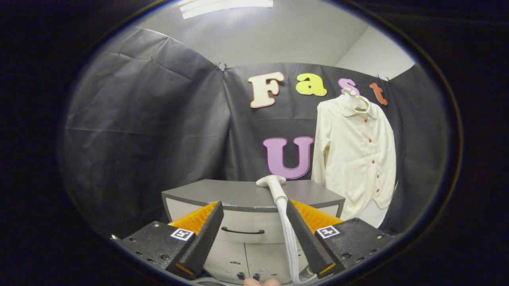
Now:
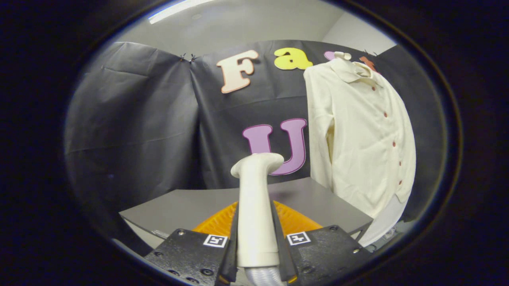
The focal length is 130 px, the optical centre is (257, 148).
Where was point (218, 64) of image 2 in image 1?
[249, 80]
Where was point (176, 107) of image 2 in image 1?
[212, 112]
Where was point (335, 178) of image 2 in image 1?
[326, 177]
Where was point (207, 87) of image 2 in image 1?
[238, 99]
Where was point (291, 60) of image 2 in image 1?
[309, 86]
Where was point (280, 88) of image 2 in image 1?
[298, 110]
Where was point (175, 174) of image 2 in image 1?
[206, 167]
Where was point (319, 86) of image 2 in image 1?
[326, 118]
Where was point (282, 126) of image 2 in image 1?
[295, 141]
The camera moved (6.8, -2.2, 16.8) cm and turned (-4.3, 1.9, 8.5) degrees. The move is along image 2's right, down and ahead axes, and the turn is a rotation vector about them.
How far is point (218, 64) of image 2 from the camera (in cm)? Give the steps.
Match in image 1: (249, 80)
Lens distortion: too large to triangulate
Depth by eye: about 62.6 cm
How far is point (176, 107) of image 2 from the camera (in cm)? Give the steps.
Match in image 1: (212, 112)
Lens distortion: too large to triangulate
Depth by eye: about 51.5 cm
